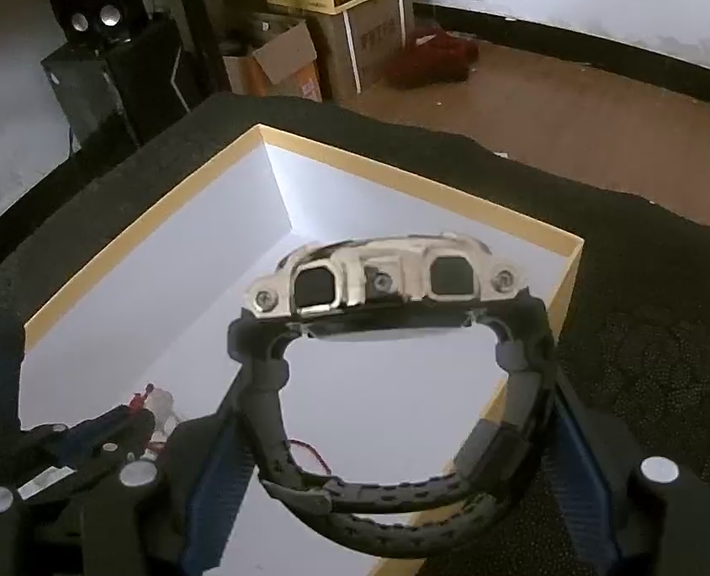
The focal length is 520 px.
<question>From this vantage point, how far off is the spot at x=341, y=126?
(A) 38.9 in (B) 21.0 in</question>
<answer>B</answer>
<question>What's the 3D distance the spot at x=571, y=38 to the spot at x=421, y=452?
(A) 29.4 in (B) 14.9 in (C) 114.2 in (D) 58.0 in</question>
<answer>D</answer>
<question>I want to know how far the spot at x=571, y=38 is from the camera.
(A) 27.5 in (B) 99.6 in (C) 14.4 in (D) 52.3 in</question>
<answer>D</answer>
